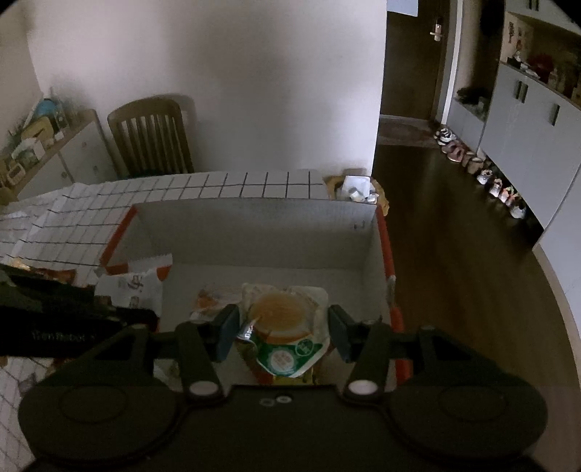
Is distance camera to the spot at pixel (x=81, y=169) smaller than 2 m? Return JSON. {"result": true}
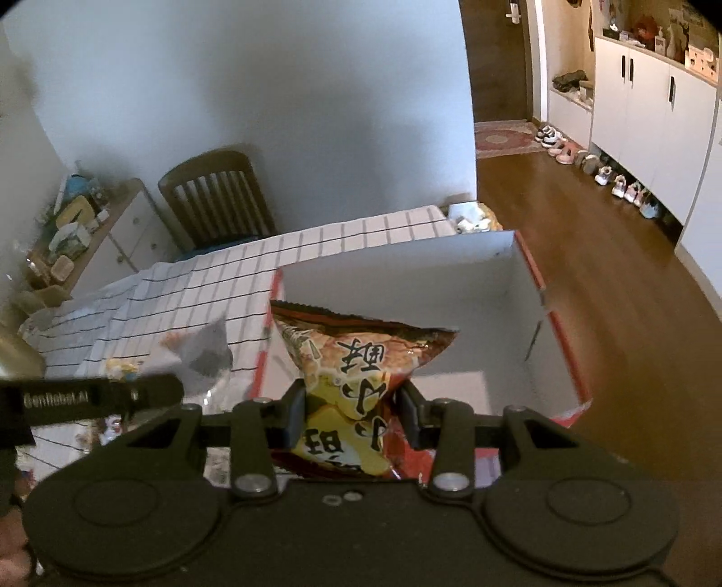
Is distance camera to the spot at pixel (x=613, y=253) smaller than 0.8 m? Return JSON. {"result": false}
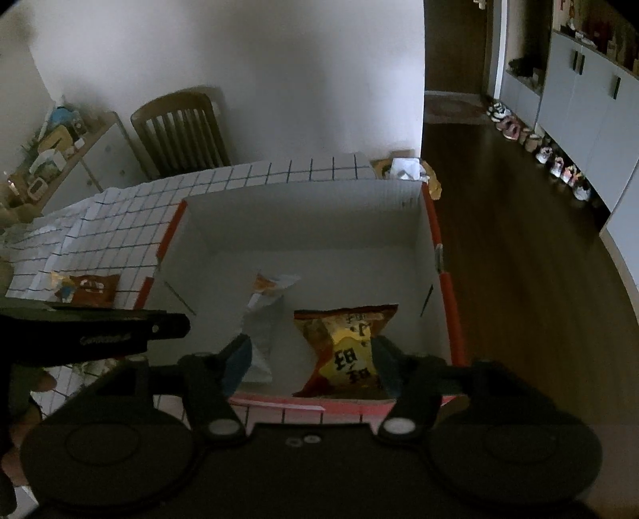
Is distance camera to the spot at pixel (x=466, y=299) smaller than 0.5 m? Return JSON. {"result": false}
